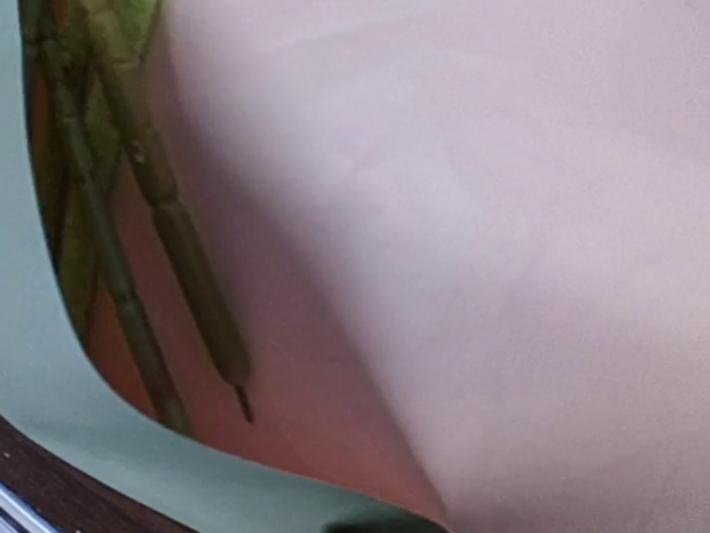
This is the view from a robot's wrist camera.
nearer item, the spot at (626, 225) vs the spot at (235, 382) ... The spot at (626, 225).
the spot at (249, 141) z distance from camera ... 82 mm.
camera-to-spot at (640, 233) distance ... 65 mm.
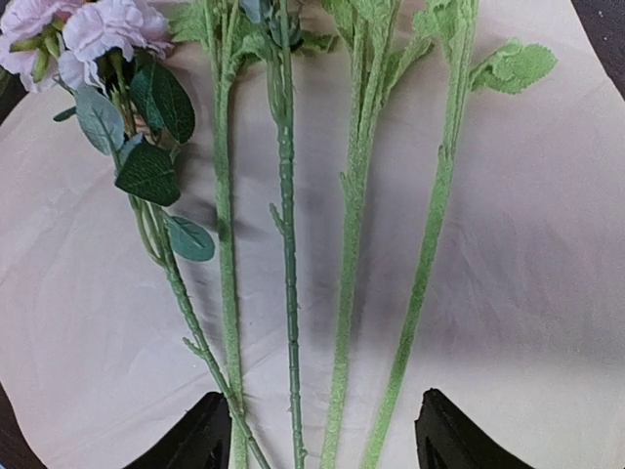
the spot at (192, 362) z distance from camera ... 167 mm.
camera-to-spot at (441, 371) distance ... 158 mm.
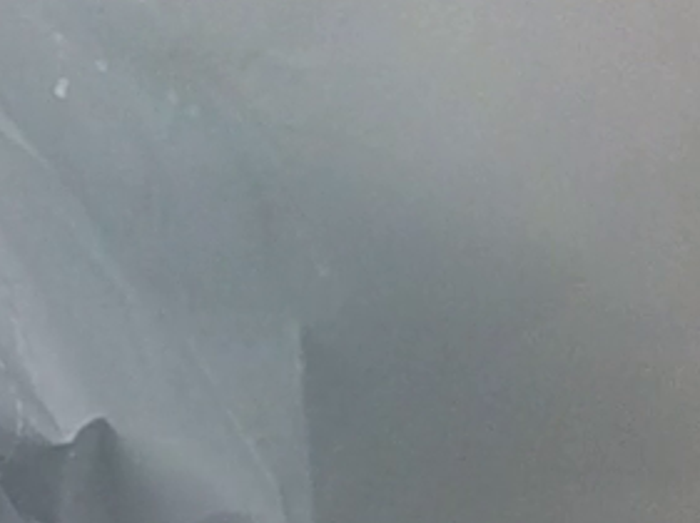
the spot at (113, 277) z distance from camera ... 136 mm.
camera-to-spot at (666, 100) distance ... 78 mm.
